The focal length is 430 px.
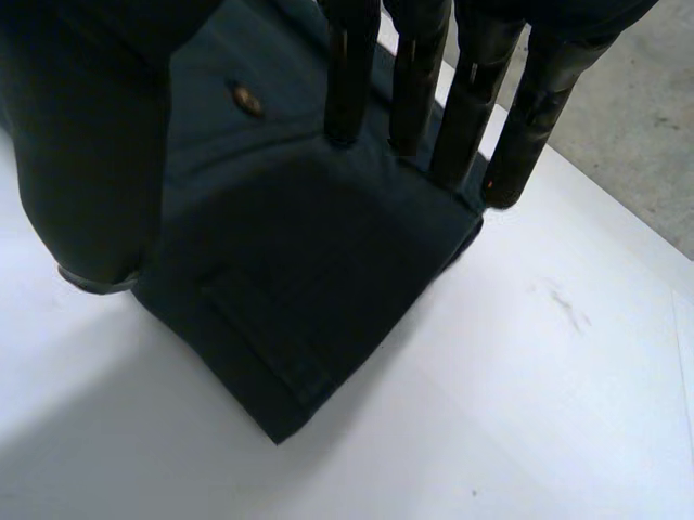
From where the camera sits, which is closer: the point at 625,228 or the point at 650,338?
the point at 650,338

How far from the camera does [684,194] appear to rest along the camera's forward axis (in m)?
0.567

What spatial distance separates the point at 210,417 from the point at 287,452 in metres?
0.030

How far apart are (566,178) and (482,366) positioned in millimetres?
423

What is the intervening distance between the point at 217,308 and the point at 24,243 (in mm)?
72

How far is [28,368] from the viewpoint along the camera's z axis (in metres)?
0.129

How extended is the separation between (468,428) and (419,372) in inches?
1.30

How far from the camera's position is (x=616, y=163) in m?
0.594

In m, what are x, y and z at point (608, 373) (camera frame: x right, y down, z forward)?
(0.175, 0.077, 0.279)

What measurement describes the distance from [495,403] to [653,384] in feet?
0.551

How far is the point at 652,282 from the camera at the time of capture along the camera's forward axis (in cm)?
44.1

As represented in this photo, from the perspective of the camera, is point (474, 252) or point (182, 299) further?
point (474, 252)

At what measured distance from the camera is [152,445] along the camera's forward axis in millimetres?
131

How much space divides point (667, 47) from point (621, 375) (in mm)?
462

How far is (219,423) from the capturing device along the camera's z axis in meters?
0.145

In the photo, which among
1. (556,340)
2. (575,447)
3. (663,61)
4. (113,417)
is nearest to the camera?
(113,417)

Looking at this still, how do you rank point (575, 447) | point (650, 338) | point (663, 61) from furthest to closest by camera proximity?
point (663, 61)
point (650, 338)
point (575, 447)

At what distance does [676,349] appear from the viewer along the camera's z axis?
1.166ft

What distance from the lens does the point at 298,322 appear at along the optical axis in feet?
0.577

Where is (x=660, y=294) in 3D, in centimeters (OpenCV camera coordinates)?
(32.1, 3.8, 42.8)

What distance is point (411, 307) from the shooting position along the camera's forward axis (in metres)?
0.222

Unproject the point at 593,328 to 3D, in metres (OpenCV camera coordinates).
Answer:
(0.183, 0.053, 0.310)

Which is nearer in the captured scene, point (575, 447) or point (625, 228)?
point (575, 447)
